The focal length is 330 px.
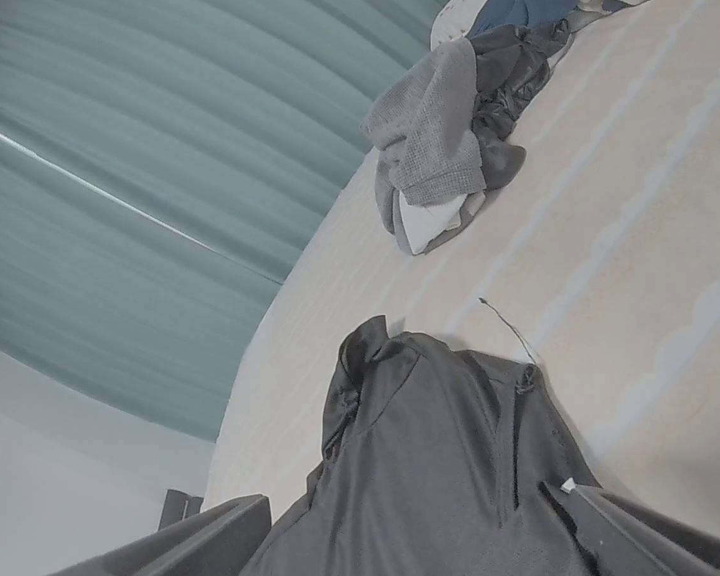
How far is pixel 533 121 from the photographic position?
31.2 centimetres

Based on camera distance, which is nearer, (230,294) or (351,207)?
(351,207)

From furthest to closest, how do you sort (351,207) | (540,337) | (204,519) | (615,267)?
(351,207) → (540,337) → (615,267) → (204,519)

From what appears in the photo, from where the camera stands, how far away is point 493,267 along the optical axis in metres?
0.256

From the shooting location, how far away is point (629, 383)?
0.391ft

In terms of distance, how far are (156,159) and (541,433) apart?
1.731m

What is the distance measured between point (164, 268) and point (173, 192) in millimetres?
408

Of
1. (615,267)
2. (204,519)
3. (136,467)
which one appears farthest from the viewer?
(136,467)

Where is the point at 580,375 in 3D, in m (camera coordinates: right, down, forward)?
(0.116, 0.044, 0.146)

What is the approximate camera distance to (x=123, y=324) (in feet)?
5.759

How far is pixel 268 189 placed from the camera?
1.525 metres

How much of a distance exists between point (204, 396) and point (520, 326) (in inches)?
92.74

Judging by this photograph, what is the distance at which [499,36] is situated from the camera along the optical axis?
1.063 feet

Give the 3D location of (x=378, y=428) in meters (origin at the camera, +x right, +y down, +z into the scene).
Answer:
(0.015, 0.126, 0.279)

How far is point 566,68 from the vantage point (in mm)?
303

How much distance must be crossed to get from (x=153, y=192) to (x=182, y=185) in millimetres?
149

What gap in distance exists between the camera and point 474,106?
332 mm

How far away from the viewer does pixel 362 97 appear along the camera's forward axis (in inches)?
53.49

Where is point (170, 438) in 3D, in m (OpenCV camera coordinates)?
(-1.489, 1.084, 2.205)

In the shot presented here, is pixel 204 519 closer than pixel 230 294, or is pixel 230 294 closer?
pixel 204 519

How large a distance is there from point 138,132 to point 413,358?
1641 millimetres

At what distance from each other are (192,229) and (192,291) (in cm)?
35.4

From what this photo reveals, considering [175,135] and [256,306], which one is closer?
[175,135]
